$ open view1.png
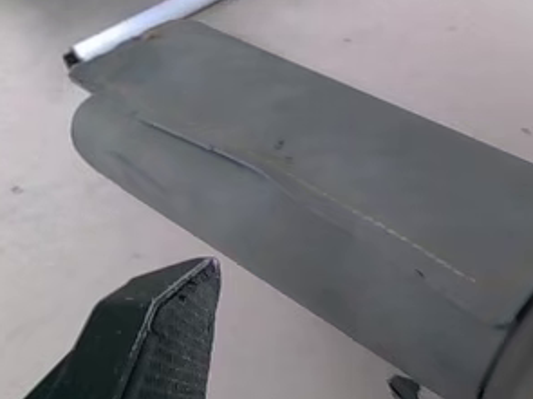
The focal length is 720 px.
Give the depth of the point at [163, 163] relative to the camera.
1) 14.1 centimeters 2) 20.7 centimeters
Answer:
2
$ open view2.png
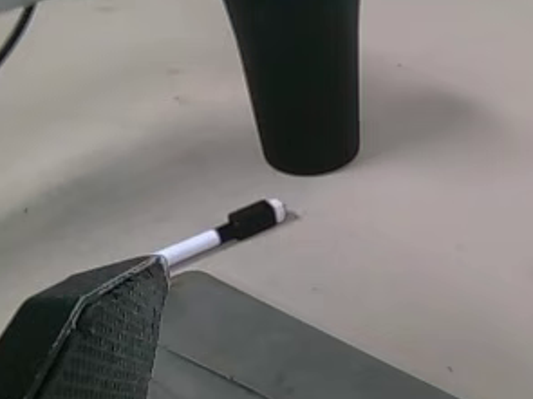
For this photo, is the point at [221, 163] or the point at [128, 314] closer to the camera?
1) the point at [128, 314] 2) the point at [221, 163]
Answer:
1
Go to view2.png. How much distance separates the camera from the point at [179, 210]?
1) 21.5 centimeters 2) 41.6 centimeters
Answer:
2
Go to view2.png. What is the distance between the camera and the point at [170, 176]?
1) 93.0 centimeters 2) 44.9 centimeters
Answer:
2
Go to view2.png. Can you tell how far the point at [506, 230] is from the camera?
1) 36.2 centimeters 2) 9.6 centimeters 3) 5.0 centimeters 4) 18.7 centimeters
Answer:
1
